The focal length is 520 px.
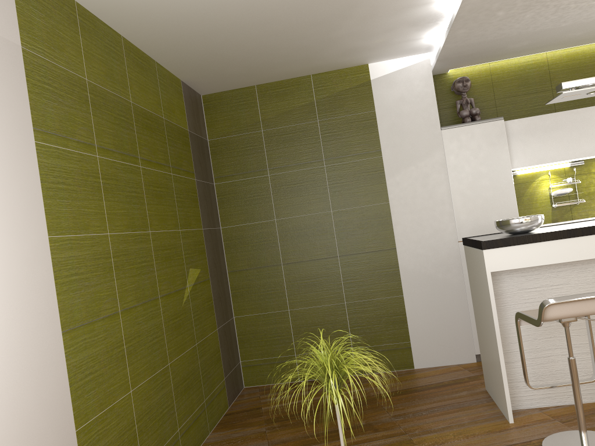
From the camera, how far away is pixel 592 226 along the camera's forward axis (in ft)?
10.2

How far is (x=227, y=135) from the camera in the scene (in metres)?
4.79

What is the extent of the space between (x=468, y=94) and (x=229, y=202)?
98.7 inches

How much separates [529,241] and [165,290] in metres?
2.30

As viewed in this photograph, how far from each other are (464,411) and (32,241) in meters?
2.85

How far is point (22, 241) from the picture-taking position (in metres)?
2.04

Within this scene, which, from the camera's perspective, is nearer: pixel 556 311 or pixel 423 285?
pixel 556 311

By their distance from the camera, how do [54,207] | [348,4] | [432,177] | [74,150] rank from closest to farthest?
[54,207]
[74,150]
[348,4]
[432,177]

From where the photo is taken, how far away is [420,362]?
456cm

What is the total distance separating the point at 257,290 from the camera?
15.6ft

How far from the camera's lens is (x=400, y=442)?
123 inches

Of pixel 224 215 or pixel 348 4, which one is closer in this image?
pixel 348 4

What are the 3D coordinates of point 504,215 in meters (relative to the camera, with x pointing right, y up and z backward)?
(1.79, 0.07, -4.46)

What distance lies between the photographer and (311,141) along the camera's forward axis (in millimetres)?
4683

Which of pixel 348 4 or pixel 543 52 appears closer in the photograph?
pixel 348 4

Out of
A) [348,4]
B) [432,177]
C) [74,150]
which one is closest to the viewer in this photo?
[74,150]

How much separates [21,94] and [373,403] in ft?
10.1

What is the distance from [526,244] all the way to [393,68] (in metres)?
2.15

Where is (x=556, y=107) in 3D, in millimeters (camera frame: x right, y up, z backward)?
(2437, 1089, -4840)

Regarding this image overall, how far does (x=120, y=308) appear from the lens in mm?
2728

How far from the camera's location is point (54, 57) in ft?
8.09

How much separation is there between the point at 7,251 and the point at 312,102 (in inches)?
127

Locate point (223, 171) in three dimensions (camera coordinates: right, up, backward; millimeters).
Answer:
(-684, 479, -4795)
